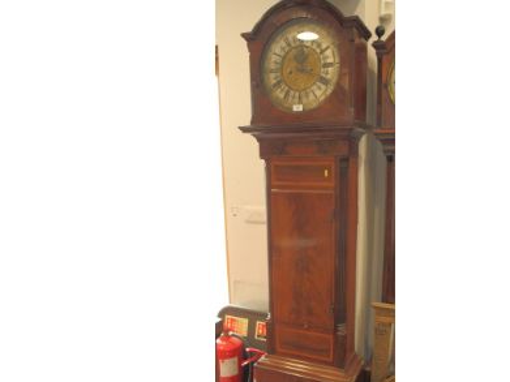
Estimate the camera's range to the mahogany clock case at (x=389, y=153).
Around 2.31 m
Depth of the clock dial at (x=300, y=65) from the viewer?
Around 2.20 m
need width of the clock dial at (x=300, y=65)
Around 0.30 m
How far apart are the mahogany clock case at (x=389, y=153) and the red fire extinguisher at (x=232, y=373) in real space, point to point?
Around 1.33 m
